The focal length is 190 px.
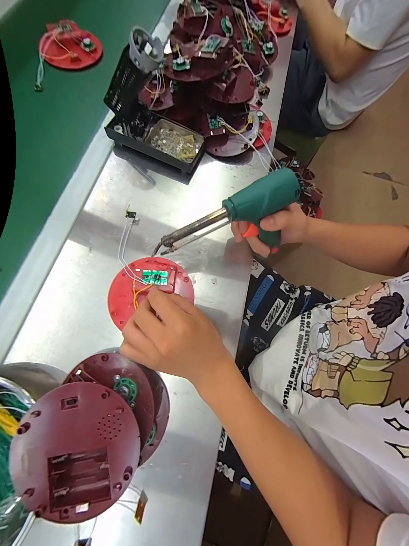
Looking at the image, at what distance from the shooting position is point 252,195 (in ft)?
0.712

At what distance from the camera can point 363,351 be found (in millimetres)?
248

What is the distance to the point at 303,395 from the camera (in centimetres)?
29.4

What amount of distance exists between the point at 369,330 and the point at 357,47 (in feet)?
2.518

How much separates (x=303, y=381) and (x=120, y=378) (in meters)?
0.279

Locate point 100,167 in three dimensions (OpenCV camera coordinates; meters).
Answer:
(-0.186, -0.189, 0.339)

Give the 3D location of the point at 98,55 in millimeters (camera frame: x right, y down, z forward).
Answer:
(-231, -473, 412)

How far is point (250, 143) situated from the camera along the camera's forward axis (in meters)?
0.367

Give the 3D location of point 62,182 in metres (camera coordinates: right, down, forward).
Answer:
(-0.450, -0.289, 0.601)

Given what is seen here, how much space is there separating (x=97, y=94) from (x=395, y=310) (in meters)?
0.714

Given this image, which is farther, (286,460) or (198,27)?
(198,27)

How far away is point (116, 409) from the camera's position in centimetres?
19.4

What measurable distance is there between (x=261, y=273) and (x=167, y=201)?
12.14 inches

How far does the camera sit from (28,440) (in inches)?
7.42

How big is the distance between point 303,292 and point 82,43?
727mm

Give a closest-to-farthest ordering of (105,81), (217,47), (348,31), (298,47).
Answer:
(217,47)
(105,81)
(348,31)
(298,47)

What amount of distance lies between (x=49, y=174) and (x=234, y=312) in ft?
2.296

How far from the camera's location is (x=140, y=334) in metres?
0.213

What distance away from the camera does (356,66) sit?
1.852 feet

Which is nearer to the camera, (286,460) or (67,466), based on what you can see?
(67,466)

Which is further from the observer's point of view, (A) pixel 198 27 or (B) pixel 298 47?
(B) pixel 298 47

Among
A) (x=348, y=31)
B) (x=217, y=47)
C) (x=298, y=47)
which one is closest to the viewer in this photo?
(x=217, y=47)

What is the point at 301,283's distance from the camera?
497 millimetres
